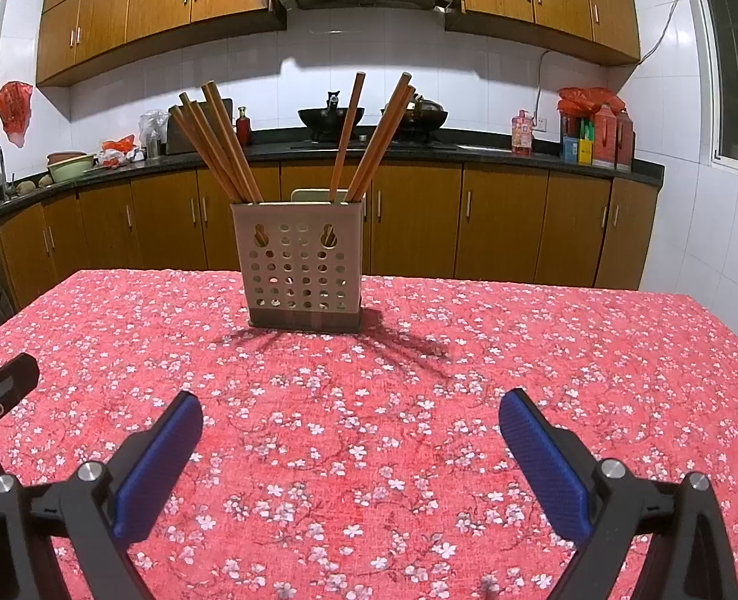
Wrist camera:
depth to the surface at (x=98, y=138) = 175.0 cm
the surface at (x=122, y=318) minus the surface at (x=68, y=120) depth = -123.8 cm
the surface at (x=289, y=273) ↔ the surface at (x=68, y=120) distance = 270.0 cm
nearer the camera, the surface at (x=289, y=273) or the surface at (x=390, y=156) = the surface at (x=289, y=273)
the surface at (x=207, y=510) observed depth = 19.0 cm
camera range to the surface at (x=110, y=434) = 23.1 cm
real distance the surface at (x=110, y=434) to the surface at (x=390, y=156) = 138.9 cm
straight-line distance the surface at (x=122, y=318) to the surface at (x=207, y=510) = 33.2 cm
